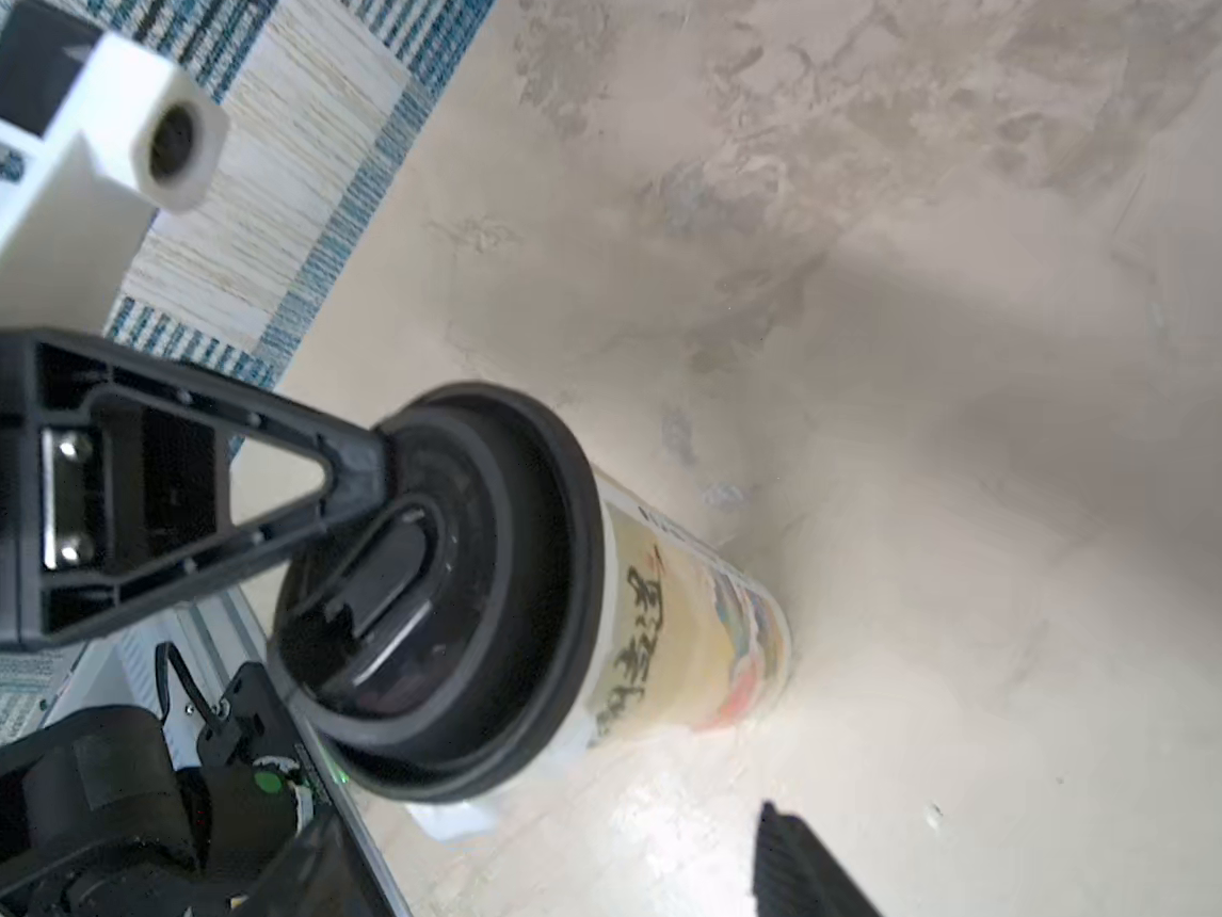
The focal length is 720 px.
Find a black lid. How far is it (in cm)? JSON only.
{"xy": [433, 621], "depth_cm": 15.1}
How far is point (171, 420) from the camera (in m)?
0.19
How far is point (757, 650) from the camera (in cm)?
25.5
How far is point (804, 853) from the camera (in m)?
0.08
